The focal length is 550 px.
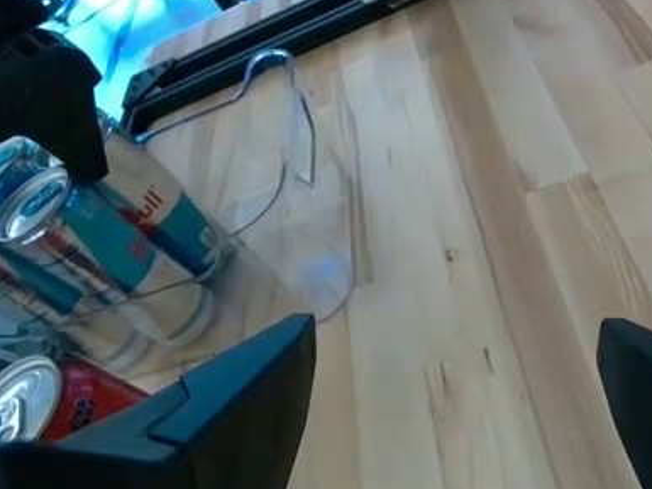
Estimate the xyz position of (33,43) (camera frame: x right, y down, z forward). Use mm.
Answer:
(-144, -101, 299)

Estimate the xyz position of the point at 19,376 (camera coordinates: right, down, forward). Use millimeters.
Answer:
(-140, 61, 276)

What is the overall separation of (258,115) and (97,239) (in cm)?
25.6

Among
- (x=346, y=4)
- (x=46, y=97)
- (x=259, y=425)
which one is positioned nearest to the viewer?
(x=259, y=425)

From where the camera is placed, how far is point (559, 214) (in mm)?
325

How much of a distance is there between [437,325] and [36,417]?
8.00 inches

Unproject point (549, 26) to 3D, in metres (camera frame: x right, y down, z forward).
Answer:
(0.185, -0.182, 0.434)

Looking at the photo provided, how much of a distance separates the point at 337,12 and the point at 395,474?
467 millimetres

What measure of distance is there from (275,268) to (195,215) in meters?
0.068

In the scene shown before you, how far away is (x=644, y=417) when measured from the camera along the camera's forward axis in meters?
0.082

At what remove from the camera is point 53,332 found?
0.386m

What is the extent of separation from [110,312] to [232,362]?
317mm

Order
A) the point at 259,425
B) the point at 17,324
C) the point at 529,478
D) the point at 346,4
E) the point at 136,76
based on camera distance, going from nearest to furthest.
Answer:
the point at 259,425 < the point at 529,478 < the point at 17,324 < the point at 346,4 < the point at 136,76

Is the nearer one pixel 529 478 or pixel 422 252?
pixel 529 478

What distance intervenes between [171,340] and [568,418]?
10.50 inches

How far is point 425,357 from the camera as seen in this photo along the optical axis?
0.314m

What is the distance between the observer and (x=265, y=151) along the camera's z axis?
51.4 cm

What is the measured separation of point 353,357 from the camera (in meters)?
0.339

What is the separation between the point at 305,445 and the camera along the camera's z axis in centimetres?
32.0

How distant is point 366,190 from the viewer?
0.421m

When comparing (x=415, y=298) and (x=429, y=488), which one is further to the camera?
(x=415, y=298)

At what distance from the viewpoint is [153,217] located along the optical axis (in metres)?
0.386
